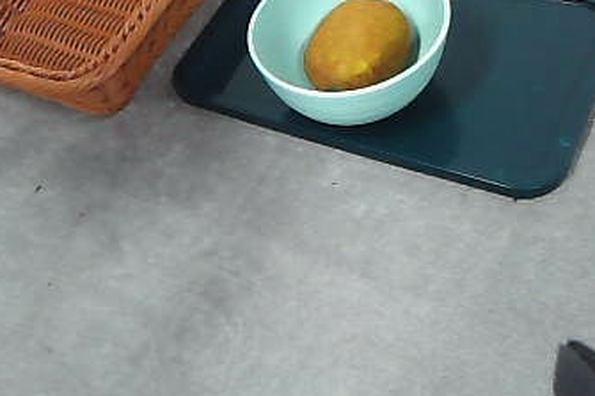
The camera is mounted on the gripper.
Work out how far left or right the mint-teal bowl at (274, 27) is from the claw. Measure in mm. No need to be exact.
Right by 8 mm.
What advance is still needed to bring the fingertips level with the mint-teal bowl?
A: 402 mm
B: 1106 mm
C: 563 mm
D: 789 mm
A
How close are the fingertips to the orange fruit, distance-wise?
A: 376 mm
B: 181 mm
A
